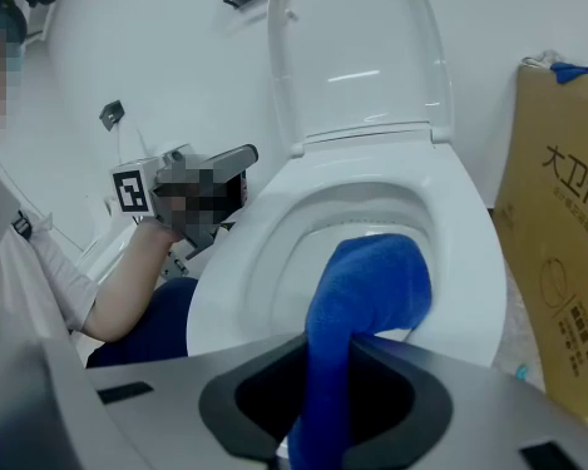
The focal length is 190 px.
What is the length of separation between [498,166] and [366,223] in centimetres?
62.0

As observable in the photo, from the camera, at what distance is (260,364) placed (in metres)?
0.066

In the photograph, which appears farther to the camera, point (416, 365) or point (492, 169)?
point (492, 169)

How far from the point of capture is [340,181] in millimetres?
343

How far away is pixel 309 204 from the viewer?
1.246ft

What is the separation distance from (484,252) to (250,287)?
255 mm

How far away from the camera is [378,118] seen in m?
0.369

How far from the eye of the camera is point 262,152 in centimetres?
80.4

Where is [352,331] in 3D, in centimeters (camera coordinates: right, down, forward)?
(3.0, 5.2, 9.0)

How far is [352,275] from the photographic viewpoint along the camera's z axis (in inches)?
4.01

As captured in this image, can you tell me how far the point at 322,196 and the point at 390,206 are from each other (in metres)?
0.142

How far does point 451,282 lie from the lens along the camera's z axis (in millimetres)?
116

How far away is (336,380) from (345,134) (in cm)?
45.1

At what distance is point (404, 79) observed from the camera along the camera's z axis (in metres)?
0.298

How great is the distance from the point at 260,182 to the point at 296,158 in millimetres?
487

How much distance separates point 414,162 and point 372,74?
0.241 metres

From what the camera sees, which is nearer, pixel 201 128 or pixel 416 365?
pixel 416 365

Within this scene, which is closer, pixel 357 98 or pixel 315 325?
pixel 315 325

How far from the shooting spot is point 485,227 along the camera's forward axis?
0.424 feet

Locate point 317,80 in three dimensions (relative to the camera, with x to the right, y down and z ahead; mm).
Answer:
(43, -373, 382)

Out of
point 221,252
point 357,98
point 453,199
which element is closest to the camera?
point 453,199

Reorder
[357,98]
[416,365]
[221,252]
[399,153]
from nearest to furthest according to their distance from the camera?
1. [416,365]
2. [221,252]
3. [399,153]
4. [357,98]

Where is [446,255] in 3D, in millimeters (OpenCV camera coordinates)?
(138, 18, 136)
